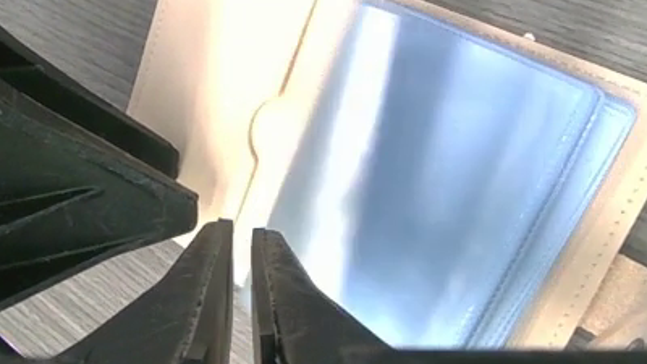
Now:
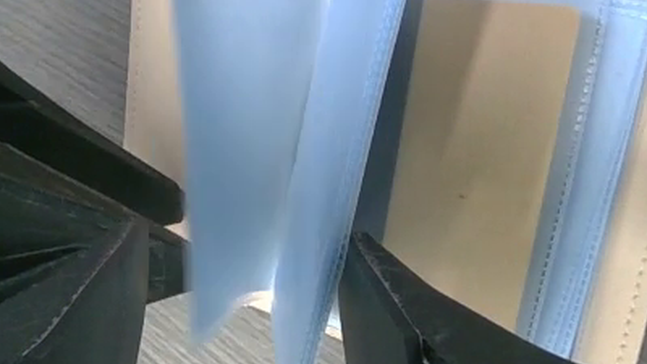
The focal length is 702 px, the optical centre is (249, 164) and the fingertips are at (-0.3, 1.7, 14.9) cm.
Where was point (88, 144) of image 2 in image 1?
[90, 105]
